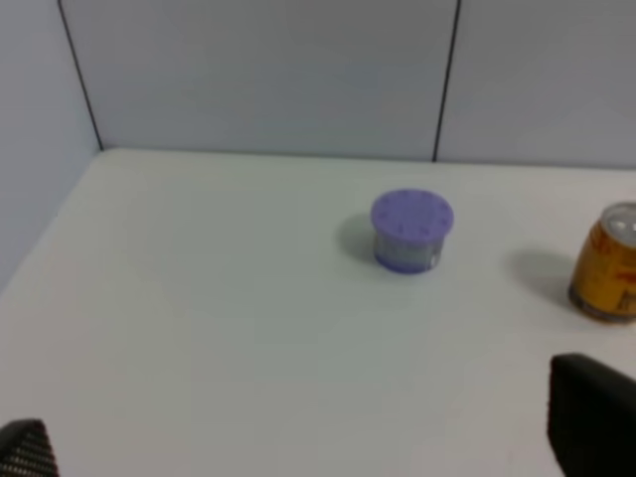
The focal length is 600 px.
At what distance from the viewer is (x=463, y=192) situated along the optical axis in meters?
0.70

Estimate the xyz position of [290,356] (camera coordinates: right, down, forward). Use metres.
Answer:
(-0.022, 0.102, 0.507)

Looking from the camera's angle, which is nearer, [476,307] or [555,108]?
[476,307]

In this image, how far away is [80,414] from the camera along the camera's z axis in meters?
0.46

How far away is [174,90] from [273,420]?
422 mm

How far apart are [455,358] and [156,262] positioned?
297 mm

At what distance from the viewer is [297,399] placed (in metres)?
0.47

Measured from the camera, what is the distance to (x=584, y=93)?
2.236ft

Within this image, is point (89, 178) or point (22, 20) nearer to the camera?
point (22, 20)

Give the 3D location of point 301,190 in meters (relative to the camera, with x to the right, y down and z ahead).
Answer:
(-0.017, -0.051, 0.696)

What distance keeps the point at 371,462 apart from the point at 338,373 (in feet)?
0.27

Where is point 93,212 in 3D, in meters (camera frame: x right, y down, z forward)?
(-0.240, -0.024, 0.655)

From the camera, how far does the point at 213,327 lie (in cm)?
53.0

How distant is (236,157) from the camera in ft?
2.45

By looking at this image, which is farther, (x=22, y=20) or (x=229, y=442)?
(x=22, y=20)

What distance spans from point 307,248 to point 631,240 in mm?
290

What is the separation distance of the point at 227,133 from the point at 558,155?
404 mm

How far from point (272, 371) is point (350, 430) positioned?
8.2 centimetres

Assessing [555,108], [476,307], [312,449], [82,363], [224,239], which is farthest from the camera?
[555,108]

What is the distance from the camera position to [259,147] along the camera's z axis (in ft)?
2.47

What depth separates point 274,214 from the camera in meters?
0.66

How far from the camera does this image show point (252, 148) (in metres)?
0.76

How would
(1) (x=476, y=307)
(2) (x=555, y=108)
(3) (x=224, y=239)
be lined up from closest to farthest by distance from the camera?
(1) (x=476, y=307), (3) (x=224, y=239), (2) (x=555, y=108)
